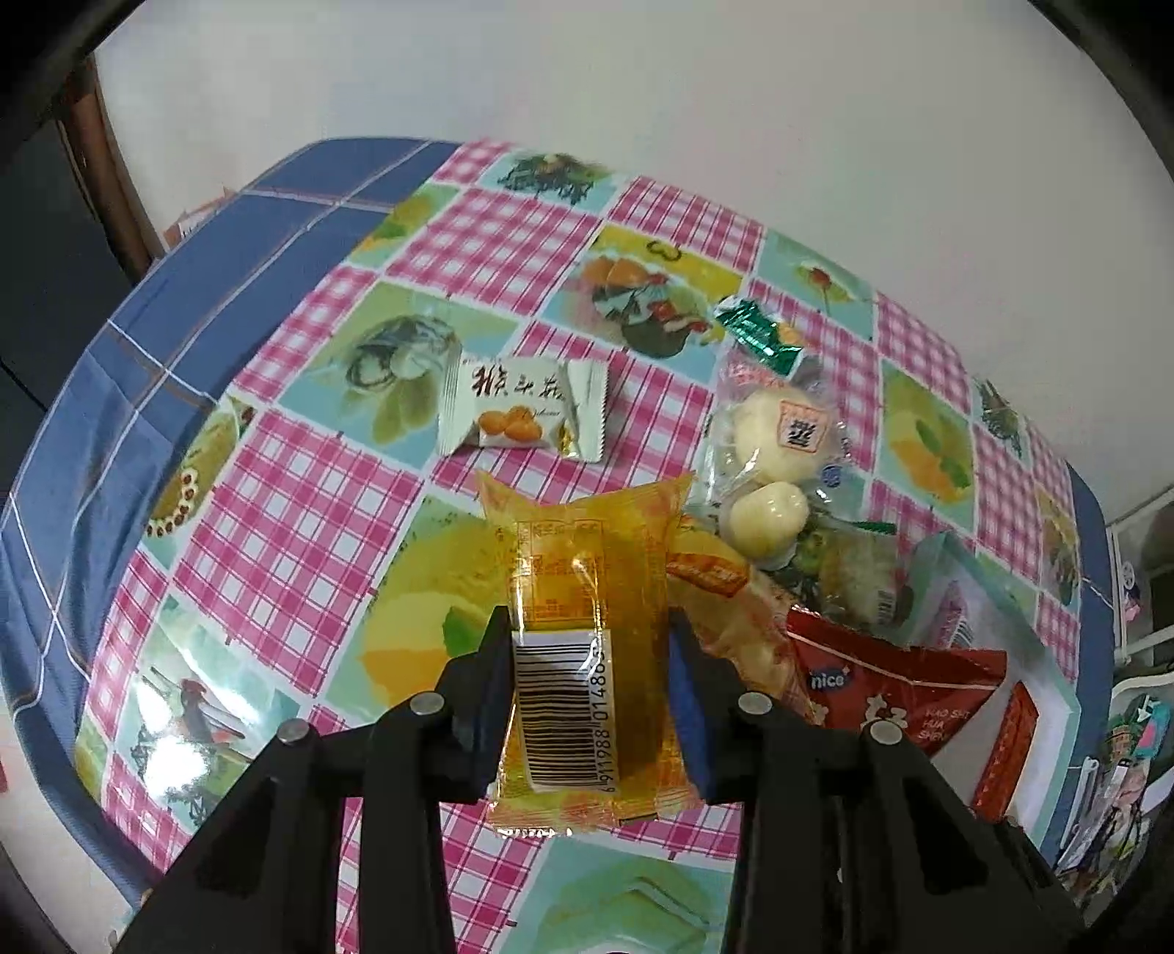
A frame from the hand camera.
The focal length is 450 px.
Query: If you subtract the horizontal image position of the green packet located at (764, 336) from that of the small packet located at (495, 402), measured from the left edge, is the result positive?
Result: no
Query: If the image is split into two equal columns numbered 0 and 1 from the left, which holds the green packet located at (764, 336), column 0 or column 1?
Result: column 1
